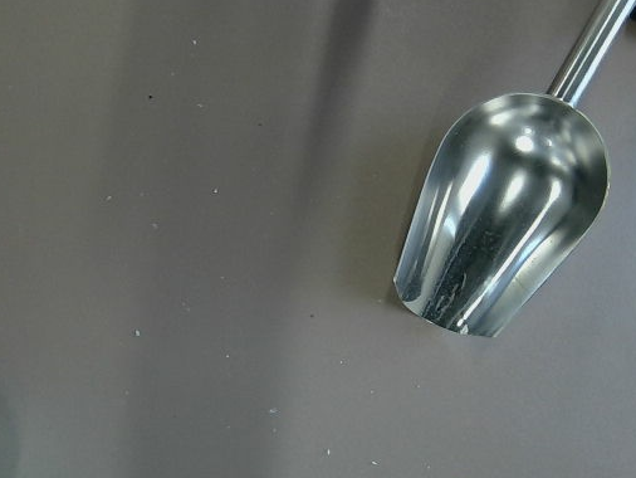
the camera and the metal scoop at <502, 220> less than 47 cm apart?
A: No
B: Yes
B
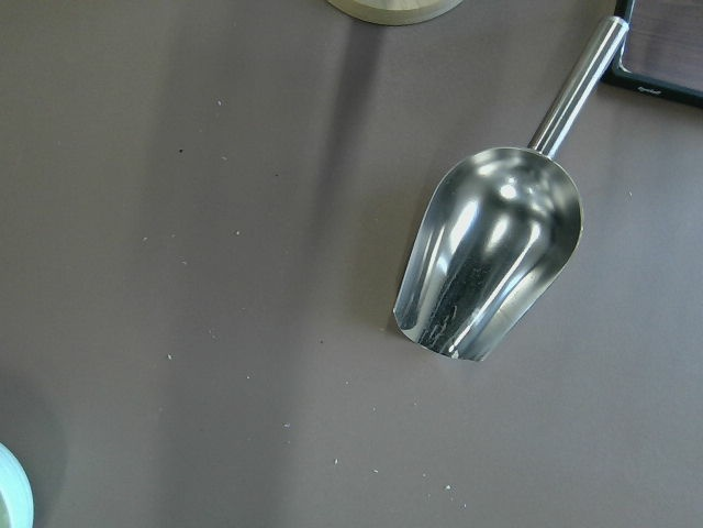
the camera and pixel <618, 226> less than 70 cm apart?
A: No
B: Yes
B
